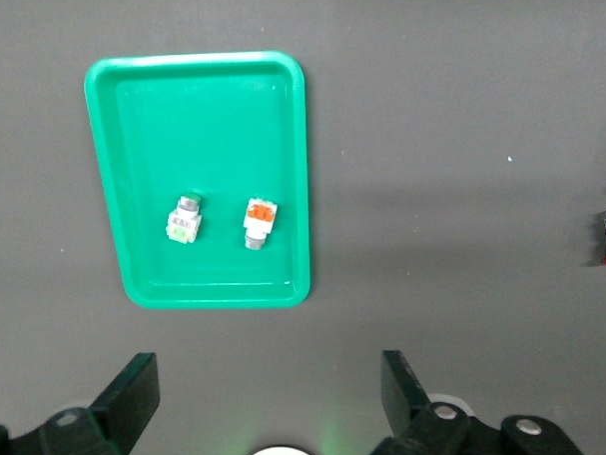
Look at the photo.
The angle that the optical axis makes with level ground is 71 degrees.
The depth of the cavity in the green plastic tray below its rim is 2.8 cm.
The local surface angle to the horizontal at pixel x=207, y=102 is 0 degrees.
